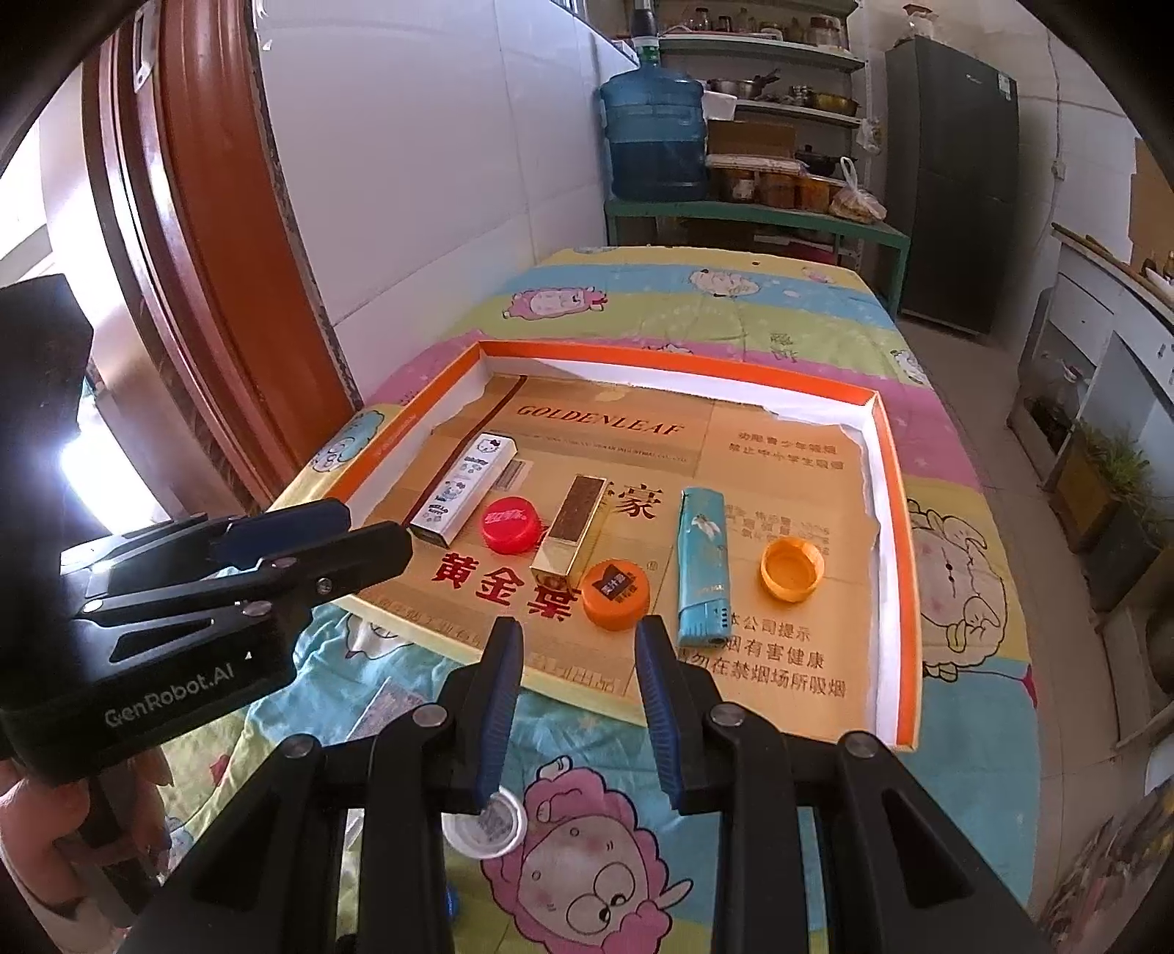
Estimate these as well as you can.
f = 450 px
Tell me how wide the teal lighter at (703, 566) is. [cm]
About 2.3 cm across.
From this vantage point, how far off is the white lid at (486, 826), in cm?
About 13.7 cm.
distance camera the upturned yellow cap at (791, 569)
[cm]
Depth: 19.1 cm.
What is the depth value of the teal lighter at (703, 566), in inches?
Around 7.5 in.
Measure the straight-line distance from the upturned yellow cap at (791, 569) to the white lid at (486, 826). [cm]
Roughly 16.9 cm.
